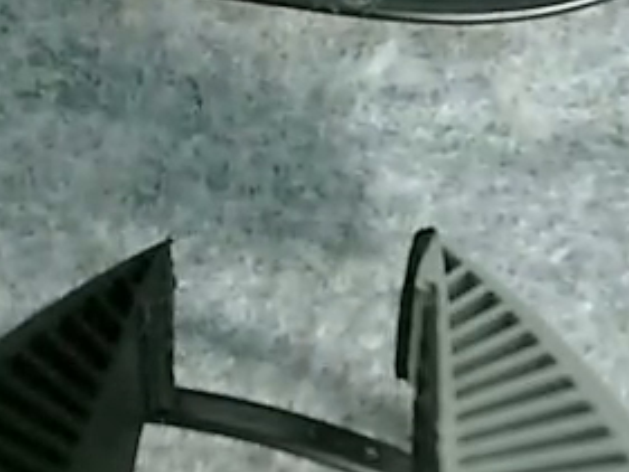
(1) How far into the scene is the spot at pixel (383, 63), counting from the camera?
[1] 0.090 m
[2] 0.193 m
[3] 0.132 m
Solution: 3
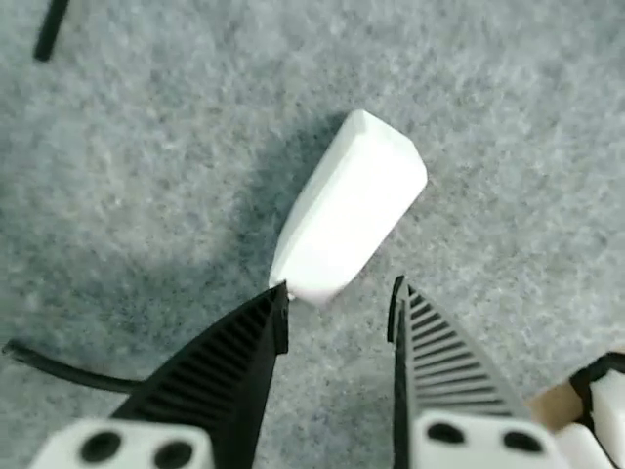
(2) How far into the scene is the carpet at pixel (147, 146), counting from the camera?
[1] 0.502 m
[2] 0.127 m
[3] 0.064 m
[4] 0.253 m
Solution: 2
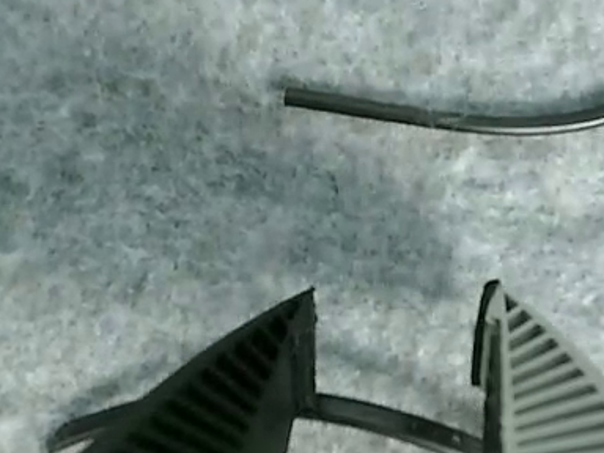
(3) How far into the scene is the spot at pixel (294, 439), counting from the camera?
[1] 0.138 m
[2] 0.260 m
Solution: 1
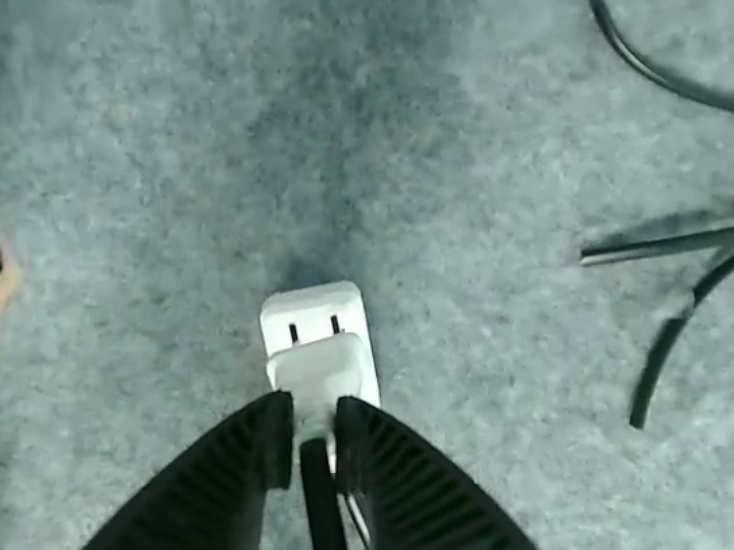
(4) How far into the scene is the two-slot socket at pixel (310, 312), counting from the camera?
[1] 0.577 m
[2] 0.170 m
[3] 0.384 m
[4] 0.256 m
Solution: 2
